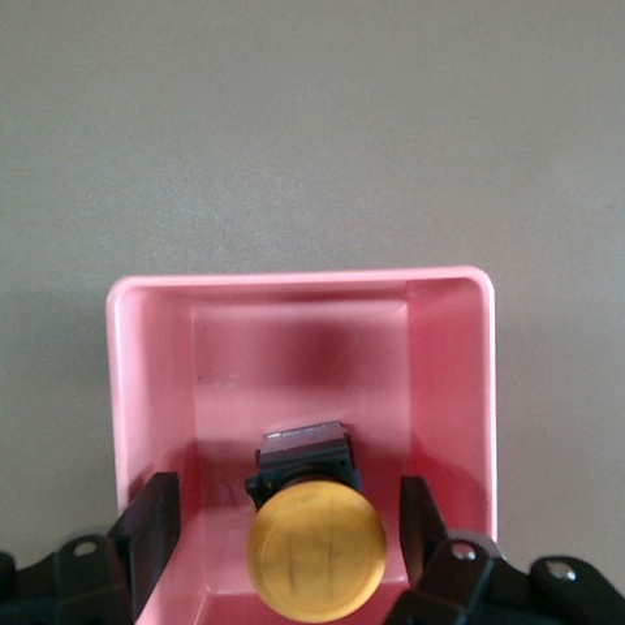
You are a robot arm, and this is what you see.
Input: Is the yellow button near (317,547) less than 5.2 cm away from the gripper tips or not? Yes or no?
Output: yes
